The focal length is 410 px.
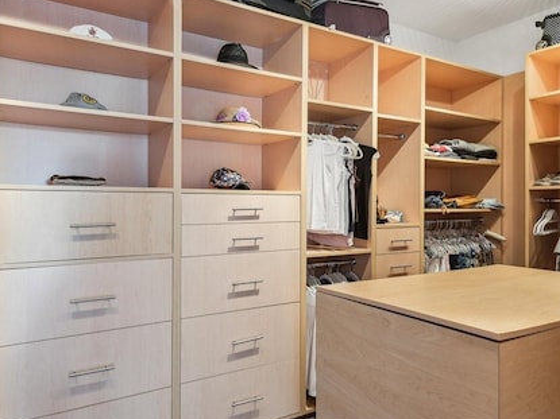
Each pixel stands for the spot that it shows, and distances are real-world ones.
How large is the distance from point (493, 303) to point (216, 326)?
3.93 feet

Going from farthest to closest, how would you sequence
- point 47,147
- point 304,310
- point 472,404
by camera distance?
point 304,310 → point 47,147 → point 472,404

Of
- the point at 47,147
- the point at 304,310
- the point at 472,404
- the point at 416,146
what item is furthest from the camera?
the point at 416,146

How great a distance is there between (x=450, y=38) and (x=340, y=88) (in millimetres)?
1541

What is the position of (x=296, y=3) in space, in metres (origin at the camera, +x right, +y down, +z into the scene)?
(0.07, -1.14, 2.33)

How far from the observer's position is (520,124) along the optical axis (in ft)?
11.1

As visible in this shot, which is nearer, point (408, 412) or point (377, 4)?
point (408, 412)

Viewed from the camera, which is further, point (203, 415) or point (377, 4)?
point (377, 4)

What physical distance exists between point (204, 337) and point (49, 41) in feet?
4.93

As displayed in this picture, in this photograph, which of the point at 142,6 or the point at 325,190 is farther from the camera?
the point at 325,190

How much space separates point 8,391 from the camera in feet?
4.80

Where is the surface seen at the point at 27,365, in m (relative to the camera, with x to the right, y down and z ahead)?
(-1.00, 0.62, 1.50)

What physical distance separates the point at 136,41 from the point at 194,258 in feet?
3.95

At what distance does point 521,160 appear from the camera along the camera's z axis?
3.38 m

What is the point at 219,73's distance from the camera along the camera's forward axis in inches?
83.7

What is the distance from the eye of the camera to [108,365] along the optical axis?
1681 millimetres

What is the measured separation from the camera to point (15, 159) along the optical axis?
71.7 inches

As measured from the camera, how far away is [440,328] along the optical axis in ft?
3.87

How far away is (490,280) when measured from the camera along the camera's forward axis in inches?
68.7

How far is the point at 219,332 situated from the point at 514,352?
4.27ft

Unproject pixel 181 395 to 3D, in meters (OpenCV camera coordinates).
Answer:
(-0.47, 0.88, 1.89)

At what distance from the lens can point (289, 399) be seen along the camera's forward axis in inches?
89.9

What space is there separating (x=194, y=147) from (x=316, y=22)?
3.58ft
